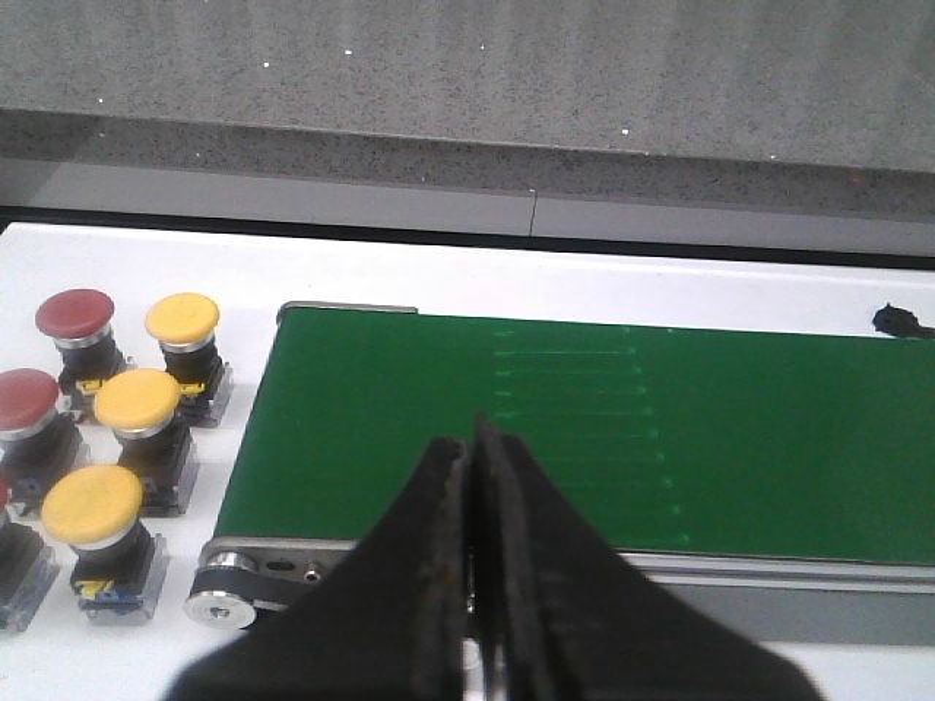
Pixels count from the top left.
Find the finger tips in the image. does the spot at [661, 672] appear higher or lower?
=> Lower
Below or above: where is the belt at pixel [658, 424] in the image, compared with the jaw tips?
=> Above
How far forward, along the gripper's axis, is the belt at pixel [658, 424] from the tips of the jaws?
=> Approx. 226 mm
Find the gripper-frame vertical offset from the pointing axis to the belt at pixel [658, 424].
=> Down: 106 mm
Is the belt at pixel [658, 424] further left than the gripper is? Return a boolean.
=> False
